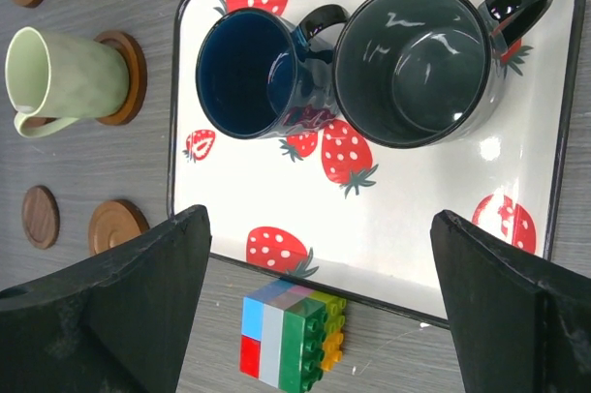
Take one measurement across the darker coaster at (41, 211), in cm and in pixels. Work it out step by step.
Actual span ≈ 8.9 cm
Edge pixels: (40, 186), (40, 248)
Span in pixels = 248 − 186 = 62 px
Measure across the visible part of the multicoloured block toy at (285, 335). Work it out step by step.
Actual span ≈ 8.3 cm
Edge pixels: (241, 332), (342, 341)
Span in pixels = √((342 − 241)² + (341 − 332)²) = 101 px
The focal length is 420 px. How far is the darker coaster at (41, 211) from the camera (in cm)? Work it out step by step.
Distance = focal length × actual span ÷ span in pixels = 420 × 8.9 ÷ 62 = 60.3 cm
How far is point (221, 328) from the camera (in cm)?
43.2
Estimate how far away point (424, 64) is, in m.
0.301
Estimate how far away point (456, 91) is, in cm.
29.3
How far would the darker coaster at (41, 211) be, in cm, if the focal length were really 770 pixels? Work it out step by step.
Distance = focal length × actual span ÷ span in pixels = 770 × 8.9 ÷ 62 = 110.5 cm
